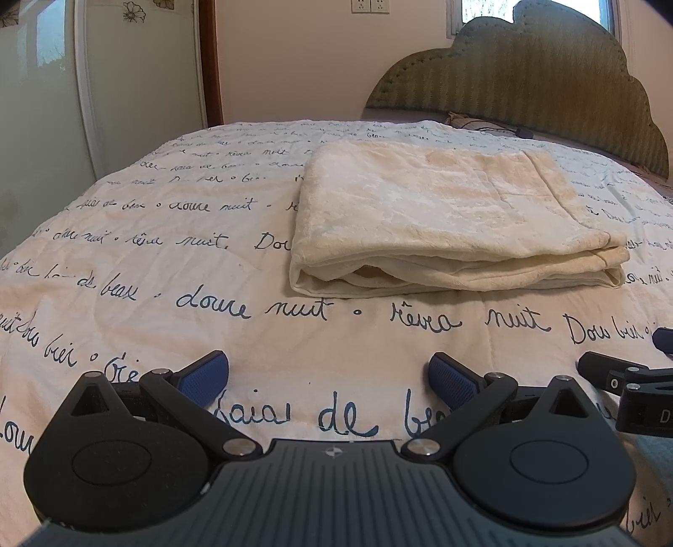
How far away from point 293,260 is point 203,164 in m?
0.316

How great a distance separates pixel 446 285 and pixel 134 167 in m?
0.465

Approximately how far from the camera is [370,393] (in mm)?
131

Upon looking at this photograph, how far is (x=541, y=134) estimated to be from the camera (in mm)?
1231

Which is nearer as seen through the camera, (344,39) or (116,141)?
(116,141)

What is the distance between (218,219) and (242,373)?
0.539ft

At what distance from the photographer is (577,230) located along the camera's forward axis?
189 mm

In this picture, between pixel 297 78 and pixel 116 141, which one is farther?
pixel 297 78

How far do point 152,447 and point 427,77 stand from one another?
5.159 ft

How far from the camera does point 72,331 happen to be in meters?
0.143

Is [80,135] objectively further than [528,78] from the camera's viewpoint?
No

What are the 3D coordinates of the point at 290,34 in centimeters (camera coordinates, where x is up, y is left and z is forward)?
(118.3, 20.3, 115.3)

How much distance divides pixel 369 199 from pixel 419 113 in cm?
139.1

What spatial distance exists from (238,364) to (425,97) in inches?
59.21

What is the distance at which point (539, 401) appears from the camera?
2.81 inches

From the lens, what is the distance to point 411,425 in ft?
0.389

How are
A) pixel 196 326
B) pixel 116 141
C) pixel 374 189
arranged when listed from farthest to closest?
pixel 116 141 > pixel 374 189 > pixel 196 326

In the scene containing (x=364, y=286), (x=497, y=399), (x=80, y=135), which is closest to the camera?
(x=497, y=399)

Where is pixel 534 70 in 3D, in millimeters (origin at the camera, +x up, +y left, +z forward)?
(1034, -991, 1035)

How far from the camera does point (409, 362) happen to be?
0.471 feet

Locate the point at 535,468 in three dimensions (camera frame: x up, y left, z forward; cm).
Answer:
(-3.9, -4.2, 4.7)

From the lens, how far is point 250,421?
0.391ft

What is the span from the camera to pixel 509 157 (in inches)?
11.49
